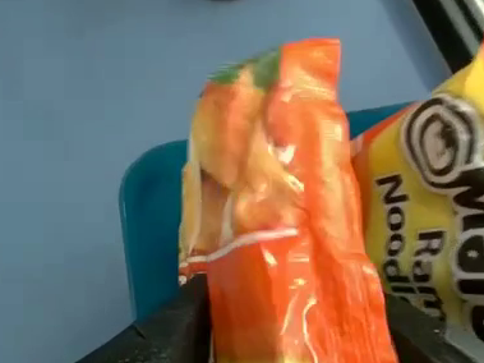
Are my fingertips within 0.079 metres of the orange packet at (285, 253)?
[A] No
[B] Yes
B

